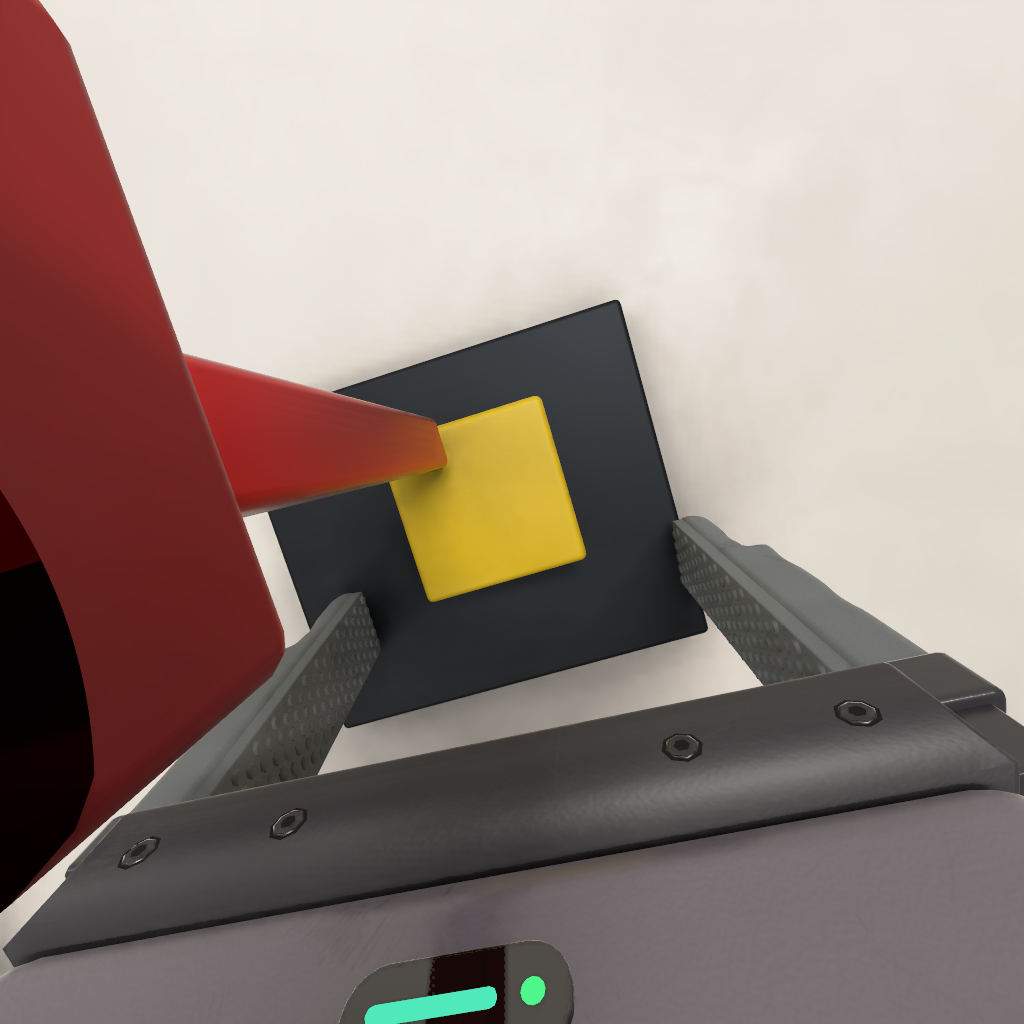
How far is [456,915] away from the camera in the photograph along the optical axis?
48mm

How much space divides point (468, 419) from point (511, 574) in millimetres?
47

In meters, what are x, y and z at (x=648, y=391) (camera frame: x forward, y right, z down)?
(0.189, 0.050, -0.044)

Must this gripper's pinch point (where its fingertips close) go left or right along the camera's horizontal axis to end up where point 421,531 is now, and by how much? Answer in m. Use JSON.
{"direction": "left", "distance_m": 0.030}

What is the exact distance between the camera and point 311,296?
19.1 centimetres

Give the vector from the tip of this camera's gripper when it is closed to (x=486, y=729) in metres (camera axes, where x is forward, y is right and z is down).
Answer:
(0.025, -0.014, 0.061)

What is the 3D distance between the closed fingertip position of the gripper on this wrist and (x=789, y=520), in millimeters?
103

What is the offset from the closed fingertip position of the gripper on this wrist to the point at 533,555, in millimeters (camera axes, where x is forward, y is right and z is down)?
(-31, 3, -14)

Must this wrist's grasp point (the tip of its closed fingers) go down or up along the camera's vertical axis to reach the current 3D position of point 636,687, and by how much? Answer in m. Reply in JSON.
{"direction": "down", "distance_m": 0.042}

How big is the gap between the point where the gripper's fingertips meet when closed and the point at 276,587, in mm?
99

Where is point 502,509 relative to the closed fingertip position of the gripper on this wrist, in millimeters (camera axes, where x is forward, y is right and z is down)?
(-32, -6, -27)

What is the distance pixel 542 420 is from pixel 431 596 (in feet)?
0.20

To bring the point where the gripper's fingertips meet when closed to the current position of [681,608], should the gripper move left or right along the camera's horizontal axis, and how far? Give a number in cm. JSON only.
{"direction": "right", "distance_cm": 5.7}

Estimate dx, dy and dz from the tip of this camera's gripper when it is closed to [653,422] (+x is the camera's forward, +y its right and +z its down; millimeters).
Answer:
(7, 49, -60)

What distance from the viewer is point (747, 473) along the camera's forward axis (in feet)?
0.63

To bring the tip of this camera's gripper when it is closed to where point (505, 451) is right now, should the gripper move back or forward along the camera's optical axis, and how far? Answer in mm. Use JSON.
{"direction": "back", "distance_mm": 34}

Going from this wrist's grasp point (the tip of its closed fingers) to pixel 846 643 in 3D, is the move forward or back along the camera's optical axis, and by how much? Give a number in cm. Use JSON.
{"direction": "back", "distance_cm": 9.4}

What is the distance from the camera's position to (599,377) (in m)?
0.17

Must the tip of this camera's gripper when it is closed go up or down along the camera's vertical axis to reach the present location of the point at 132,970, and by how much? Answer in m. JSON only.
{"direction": "down", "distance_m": 0.018}

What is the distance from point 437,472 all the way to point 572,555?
0.152 feet
